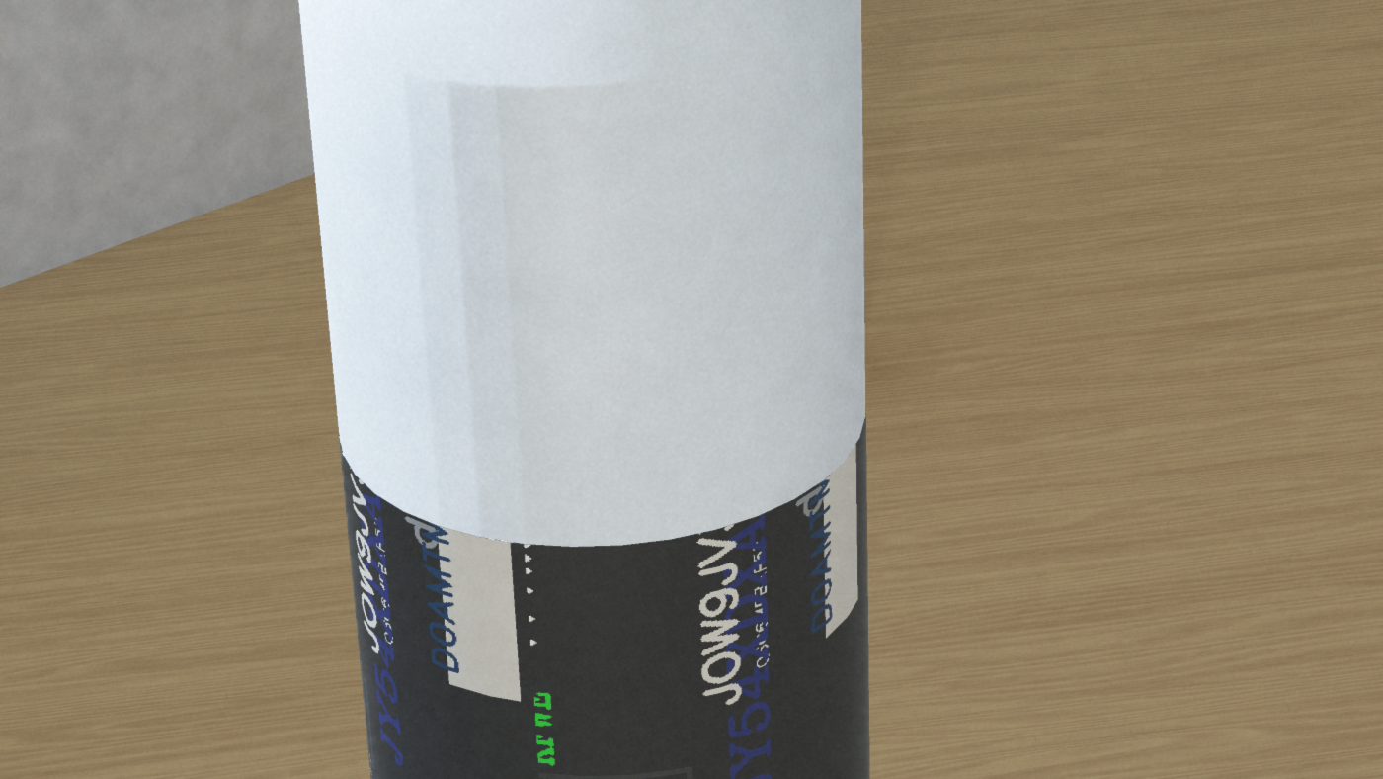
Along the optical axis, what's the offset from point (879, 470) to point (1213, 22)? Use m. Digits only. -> 1.14
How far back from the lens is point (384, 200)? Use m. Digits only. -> 0.51
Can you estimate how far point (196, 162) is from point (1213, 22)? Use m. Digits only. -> 1.51
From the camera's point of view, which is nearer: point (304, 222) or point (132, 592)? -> point (132, 592)
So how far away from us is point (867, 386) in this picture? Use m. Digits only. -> 3.94
